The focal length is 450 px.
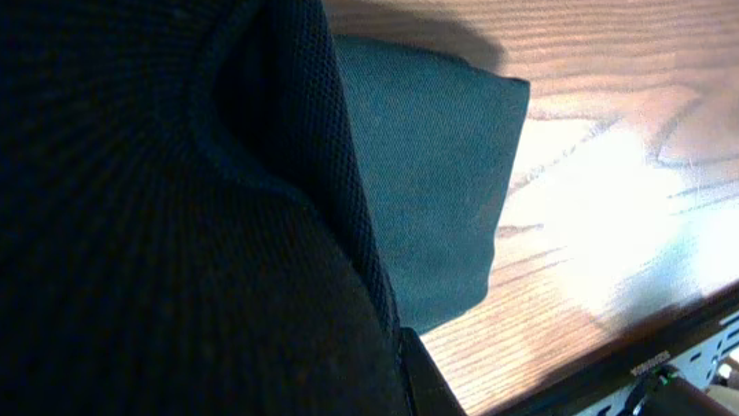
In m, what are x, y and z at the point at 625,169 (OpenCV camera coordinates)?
(0.163, -0.025, 0.280)

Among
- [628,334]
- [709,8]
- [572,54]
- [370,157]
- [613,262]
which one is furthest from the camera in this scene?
[628,334]

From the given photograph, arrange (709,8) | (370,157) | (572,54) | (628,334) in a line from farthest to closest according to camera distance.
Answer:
(628,334) → (709,8) → (572,54) → (370,157)

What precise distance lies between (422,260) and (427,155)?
48 mm

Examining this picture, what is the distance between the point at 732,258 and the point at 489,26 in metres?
0.371

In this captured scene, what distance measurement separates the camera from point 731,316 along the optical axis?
1.309 ft

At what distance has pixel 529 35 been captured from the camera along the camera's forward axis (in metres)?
0.206

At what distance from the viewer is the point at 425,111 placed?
16.8 cm

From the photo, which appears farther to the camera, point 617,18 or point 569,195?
point 569,195

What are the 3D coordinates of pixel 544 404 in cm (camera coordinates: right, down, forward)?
(12.9, 14.4, 32.9)

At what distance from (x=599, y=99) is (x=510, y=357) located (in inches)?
6.86

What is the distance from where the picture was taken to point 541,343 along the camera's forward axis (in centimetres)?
31.3

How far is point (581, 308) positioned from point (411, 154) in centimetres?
22.0

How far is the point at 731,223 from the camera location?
0.376 meters

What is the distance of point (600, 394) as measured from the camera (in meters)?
0.331

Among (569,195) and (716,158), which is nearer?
(569,195)

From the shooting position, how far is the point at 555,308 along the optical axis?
30.4 cm

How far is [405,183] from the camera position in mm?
176

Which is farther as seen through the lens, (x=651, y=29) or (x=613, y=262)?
(x=613, y=262)

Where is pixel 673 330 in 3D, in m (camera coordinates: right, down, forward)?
(0.265, 0.106, 0.386)

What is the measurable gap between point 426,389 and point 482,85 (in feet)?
0.449

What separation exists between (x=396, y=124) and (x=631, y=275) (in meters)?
0.263

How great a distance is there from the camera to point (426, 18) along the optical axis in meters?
0.180
